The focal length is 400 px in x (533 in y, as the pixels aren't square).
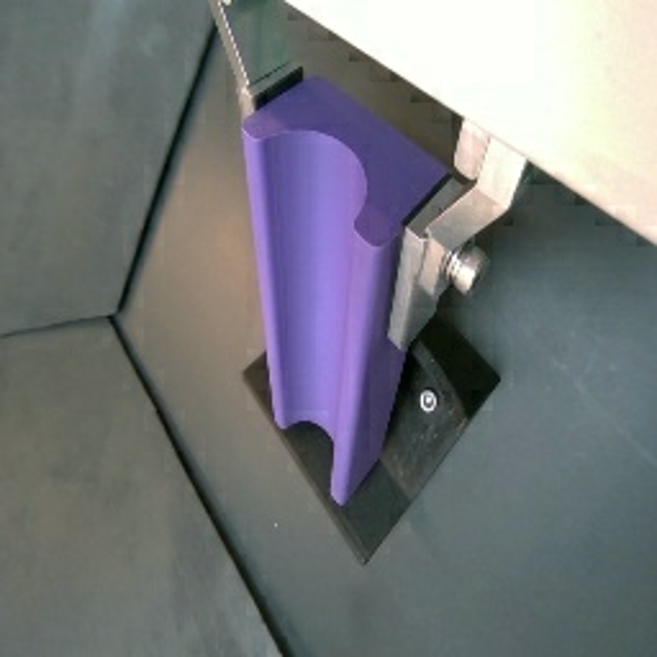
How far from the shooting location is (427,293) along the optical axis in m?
0.117

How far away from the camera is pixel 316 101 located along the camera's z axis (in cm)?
13.9

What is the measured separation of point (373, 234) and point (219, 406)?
0.260m

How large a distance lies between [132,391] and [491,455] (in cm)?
32.2

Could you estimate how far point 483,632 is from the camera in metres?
0.230

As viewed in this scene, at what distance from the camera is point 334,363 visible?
0.642 feet

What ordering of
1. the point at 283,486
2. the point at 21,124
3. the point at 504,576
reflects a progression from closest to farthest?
the point at 504,576, the point at 283,486, the point at 21,124

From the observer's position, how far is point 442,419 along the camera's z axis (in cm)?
23.0

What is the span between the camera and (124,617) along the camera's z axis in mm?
312

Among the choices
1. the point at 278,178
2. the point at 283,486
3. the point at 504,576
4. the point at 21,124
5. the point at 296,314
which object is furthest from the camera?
the point at 21,124

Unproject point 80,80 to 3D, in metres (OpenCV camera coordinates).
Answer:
(-0.195, -0.151, 0.321)

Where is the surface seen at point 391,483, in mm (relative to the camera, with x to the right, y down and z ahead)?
(43, 72, 247)

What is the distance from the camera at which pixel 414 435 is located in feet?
0.785

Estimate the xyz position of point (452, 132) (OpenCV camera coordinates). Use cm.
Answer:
(7.4, -8.3, 22.4)

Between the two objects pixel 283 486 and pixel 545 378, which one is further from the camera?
pixel 283 486

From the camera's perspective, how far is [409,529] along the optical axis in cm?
25.2

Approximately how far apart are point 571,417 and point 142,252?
1.186ft

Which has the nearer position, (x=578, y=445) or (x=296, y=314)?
(x=296, y=314)

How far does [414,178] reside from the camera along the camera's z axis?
0.120 m

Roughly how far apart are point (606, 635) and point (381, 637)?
0.130 metres

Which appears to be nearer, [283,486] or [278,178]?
[278,178]

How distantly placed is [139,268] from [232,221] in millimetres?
128

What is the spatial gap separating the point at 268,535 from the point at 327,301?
20.0 centimetres
